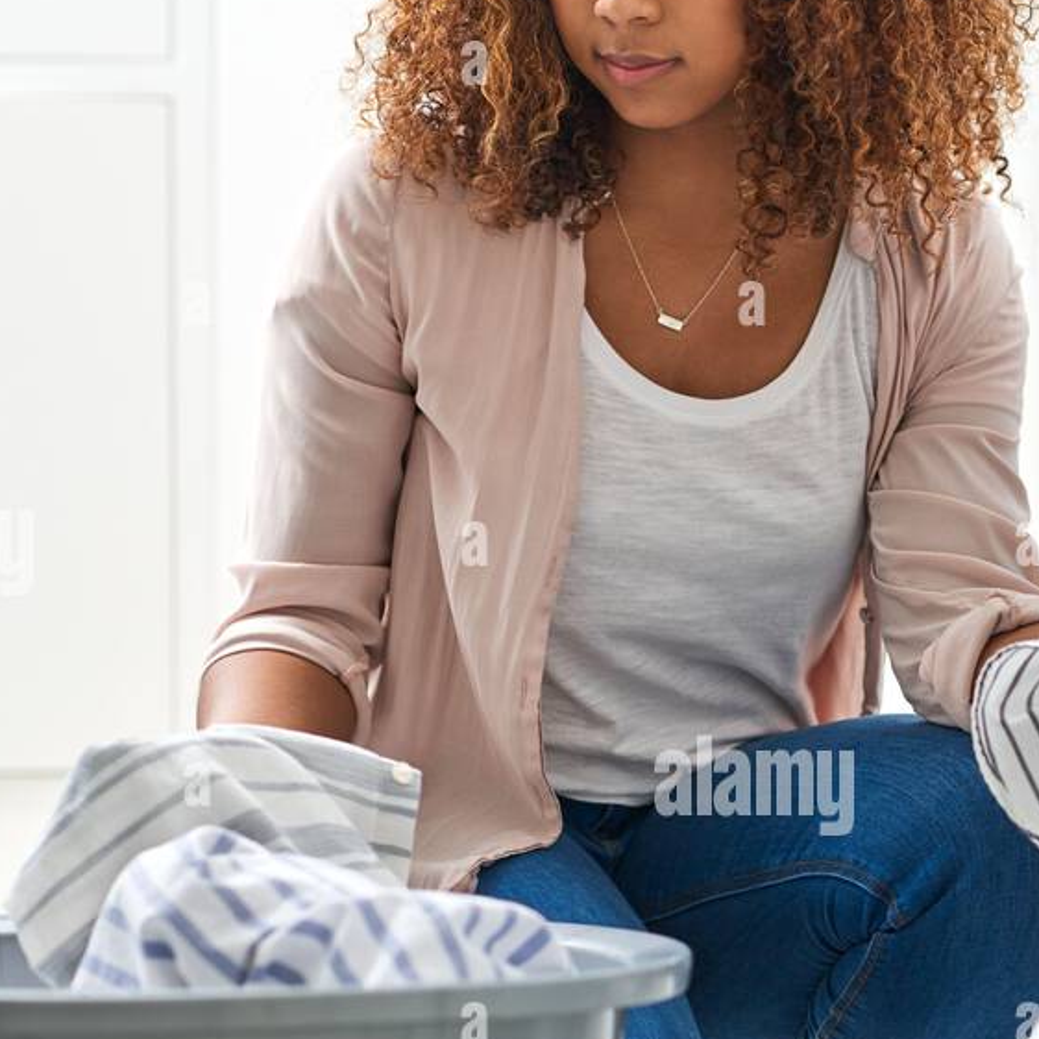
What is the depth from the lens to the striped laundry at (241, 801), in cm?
103.8
